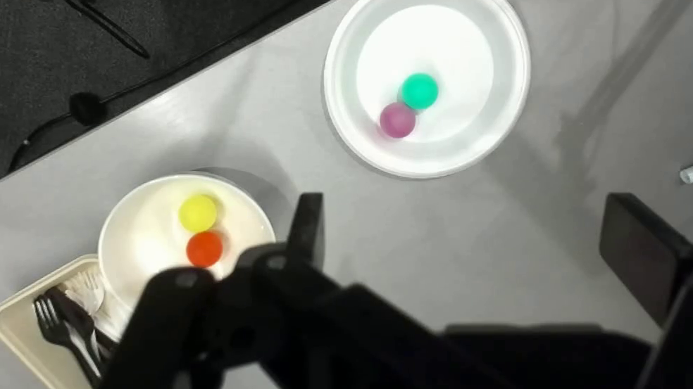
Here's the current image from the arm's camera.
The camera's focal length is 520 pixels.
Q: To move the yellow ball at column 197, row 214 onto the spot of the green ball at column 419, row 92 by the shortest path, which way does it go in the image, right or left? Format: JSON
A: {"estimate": "right"}
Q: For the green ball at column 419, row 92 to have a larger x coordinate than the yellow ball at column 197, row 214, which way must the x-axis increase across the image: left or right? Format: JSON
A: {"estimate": "right"}
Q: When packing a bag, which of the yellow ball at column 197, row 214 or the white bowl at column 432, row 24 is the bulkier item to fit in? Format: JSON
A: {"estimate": "the white bowl"}
